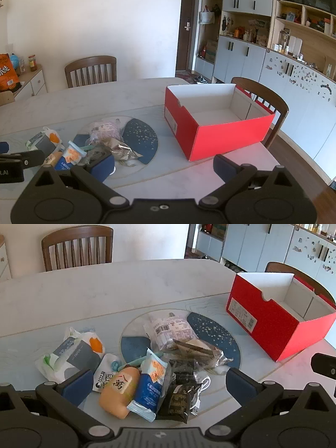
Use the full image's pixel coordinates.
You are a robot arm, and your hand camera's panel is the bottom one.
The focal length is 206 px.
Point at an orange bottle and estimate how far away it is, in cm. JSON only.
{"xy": [120, 392], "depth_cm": 24.7}
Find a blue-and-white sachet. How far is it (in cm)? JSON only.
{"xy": [150, 385], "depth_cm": 27.0}
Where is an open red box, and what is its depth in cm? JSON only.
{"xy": [280, 316], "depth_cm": 36.7}
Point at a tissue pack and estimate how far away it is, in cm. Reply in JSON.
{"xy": [71, 355], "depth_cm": 29.8}
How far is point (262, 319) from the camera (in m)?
0.416
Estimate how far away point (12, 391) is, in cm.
7.2
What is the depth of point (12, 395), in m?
0.069
